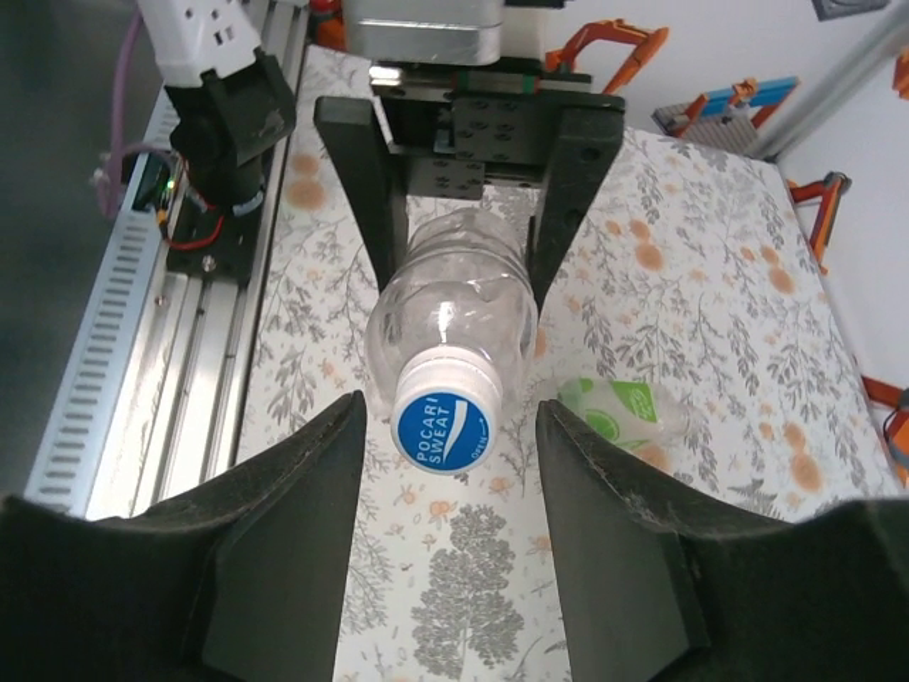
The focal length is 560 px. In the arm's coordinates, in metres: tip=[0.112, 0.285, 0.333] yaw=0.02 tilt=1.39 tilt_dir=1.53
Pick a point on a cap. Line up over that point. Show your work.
Cap: pixel (445, 422)
Where the gripper would land: (450, 410)
Offset right in the picture ~ -0.002 m
Offset up in the picture ~ -0.003 m
Picture right, in the arm's axes = (cos(yaw), sin(yaw)) = (cos(0.02), sin(0.02)) = (1.000, 0.020)
Picture up, in the arm's axes = (-sin(yaw), cos(yaw)) = (-0.020, 1.000)
Move = offset right * picture right + offset up * picture up = -0.002 * (1.000, 0.020) + (-0.003) * (-0.020, 1.000) = (-0.002, -0.003) m
Target = tip + move = (0.112, 0.285) + (-0.002, -0.003) = (0.110, 0.282) m
Length of the move = sqrt((-0.002)**2 + (-0.003)**2) = 0.004 m
Lined up already (within 0.02 m)? 0.004 < 0.02, so yes
